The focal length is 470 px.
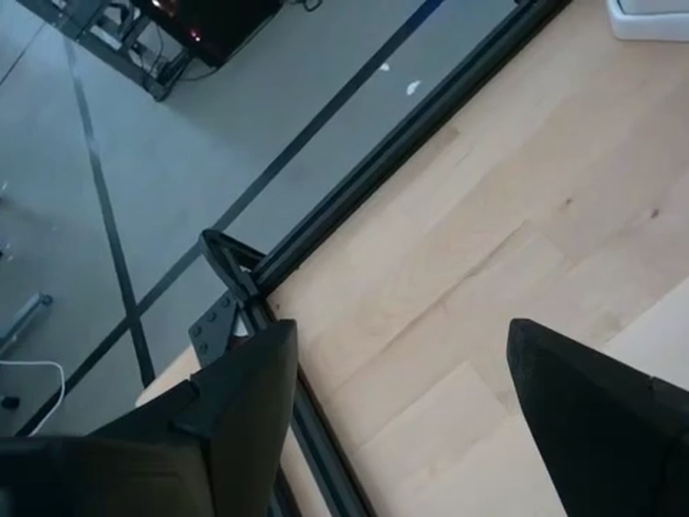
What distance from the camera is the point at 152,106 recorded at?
2.56 m

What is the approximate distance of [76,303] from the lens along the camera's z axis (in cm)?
232.7

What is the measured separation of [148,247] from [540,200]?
2.07 metres

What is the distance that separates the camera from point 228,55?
2304mm

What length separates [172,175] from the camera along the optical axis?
2.21m

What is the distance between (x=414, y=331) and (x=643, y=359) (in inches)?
5.71

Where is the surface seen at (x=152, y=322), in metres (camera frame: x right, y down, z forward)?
(-0.781, 0.262, 1.925)

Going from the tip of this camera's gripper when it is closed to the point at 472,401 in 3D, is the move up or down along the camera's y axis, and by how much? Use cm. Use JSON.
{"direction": "down", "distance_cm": 7.3}

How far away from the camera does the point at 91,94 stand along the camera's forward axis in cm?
311.9

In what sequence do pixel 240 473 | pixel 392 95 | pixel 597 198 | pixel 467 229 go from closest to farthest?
pixel 240 473 → pixel 597 198 → pixel 467 229 → pixel 392 95

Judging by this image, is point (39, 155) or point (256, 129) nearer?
point (256, 129)

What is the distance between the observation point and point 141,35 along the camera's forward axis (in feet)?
8.35

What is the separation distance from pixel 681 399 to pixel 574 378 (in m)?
0.01

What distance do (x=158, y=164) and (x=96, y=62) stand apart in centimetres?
148.0

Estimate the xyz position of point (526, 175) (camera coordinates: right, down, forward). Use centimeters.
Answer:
(13.1, -5.9, 32.8)

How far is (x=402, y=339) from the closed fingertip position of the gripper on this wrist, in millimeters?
236

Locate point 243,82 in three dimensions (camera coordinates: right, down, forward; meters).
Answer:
(-0.458, -0.800, 2.138)

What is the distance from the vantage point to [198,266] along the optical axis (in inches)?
73.54

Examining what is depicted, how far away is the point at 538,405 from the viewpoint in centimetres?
8.9

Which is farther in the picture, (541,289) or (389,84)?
(389,84)

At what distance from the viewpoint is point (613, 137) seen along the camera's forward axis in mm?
302

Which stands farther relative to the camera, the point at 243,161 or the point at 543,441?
the point at 243,161

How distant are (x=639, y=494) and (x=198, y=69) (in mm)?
2668

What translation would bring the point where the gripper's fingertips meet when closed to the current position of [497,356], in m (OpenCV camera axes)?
(0.085, 0.044, 0.189)

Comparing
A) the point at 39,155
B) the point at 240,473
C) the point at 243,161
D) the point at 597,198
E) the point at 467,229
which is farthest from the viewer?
the point at 39,155

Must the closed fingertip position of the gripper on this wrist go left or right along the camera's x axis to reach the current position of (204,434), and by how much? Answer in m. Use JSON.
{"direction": "left", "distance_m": 0.032}

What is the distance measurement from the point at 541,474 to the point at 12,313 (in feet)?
10.31
